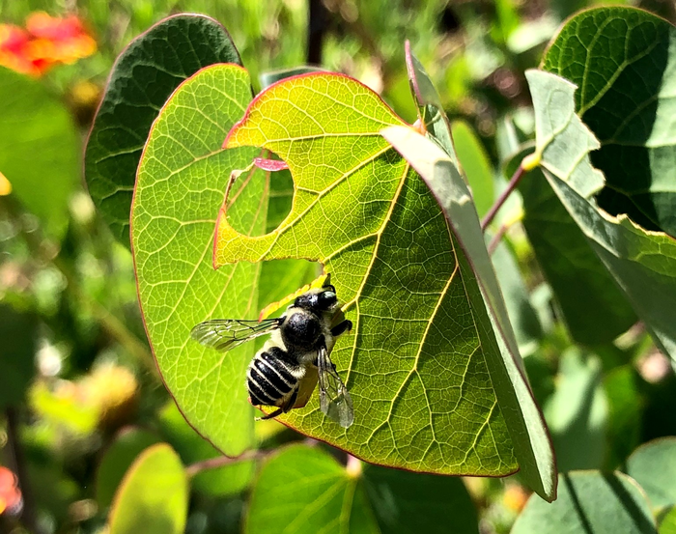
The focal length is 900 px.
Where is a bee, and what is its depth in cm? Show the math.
Pixel: (291, 354)
Edge pixels: (200, 323), (349, 393)
Size in the image = √((349 − 200)² + (393 − 323)²) = 165 px
Real size ≈ 1.4 cm
Distance from the camera = focal length × real size / size in the image = 900 × 1.4 / 165 = 7.6 cm
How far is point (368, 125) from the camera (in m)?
0.066
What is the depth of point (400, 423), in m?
0.068
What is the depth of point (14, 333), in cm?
11.7
